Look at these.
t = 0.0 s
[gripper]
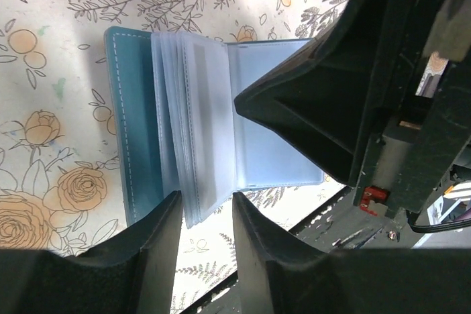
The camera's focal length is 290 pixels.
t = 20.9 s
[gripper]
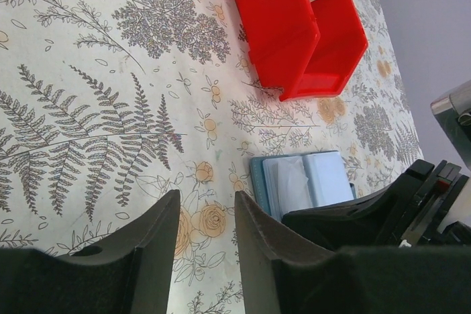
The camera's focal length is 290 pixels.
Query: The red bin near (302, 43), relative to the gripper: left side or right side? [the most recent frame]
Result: Pretty sure it's right.
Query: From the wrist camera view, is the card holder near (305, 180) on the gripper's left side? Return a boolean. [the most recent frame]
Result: false
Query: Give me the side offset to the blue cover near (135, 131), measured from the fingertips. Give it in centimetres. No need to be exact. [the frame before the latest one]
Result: 3 cm left to line up with the blue cover near (135, 131).
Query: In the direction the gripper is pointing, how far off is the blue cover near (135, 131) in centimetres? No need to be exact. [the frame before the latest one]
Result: 2 cm from the fingertips.
